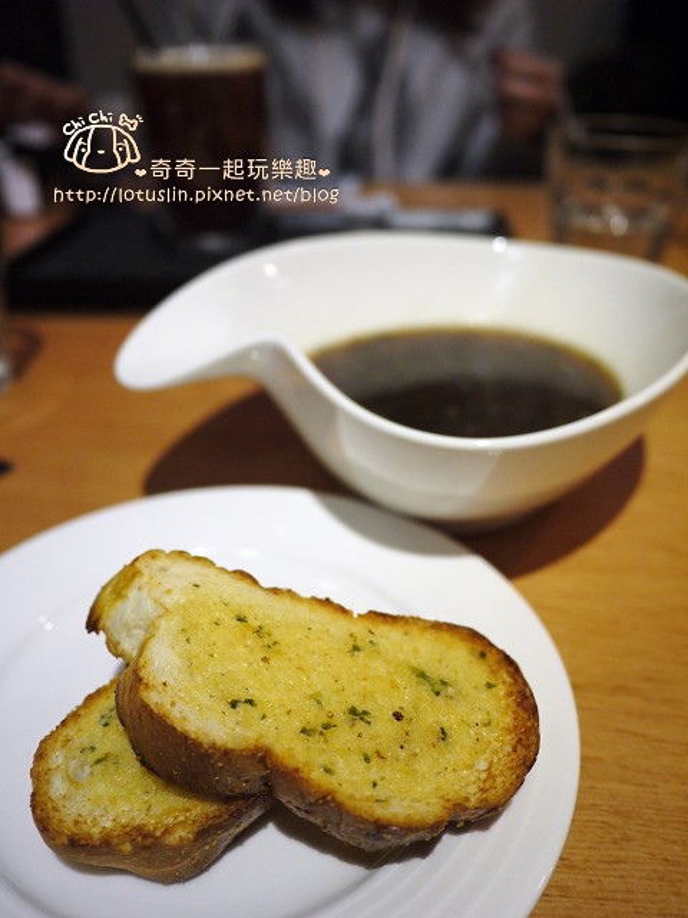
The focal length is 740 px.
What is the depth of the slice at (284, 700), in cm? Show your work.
Edges: (86, 627), (539, 749)
Physical span ≈ 11.0 cm
Apparent span = √((539 − 86)² + (749 − 627)²) = 469 px
Distance = focal length × physical span ÷ apparent span = 740 × 11.0 ÷ 469 = 17.4 cm
